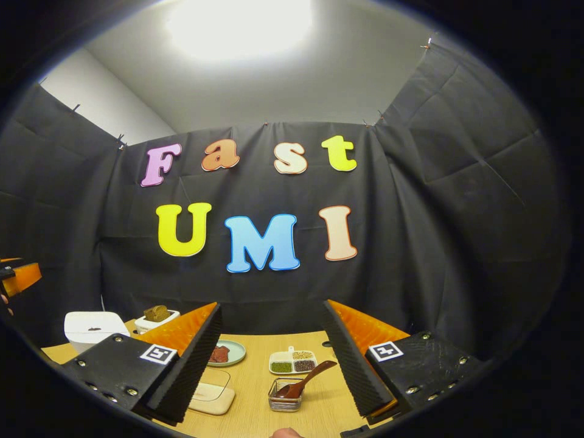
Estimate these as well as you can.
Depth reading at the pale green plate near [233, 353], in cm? The pale green plate near [233, 353] has a depth from the camera of 53.2 centimetres.
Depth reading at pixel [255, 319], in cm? Pixel [255, 319] has a depth from the camera of 79.6 centimetres.
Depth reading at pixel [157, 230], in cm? Pixel [157, 230] has a depth from the camera of 86.0 centimetres.
